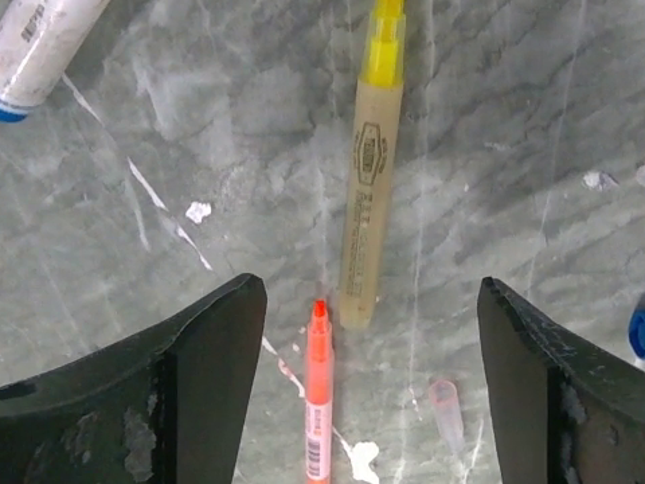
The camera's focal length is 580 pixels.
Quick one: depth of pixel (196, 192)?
about 16.8 cm
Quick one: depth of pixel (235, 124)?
about 15.3 cm
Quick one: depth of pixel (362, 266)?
about 16.8 cm
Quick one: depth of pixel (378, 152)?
about 14.2 cm
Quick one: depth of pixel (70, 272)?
about 19.3 cm
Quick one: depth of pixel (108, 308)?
about 20.1 cm
